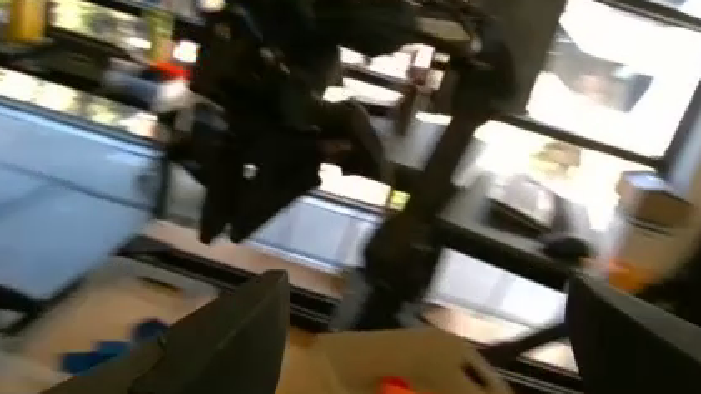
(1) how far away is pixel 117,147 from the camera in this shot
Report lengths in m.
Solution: 3.586m
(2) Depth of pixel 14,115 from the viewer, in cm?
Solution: 355.5cm
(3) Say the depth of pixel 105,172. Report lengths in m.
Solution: 3.190m
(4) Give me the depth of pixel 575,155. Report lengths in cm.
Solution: 352.8cm
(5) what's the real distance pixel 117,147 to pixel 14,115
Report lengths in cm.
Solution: 68.0cm
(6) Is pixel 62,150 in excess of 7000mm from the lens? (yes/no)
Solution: No
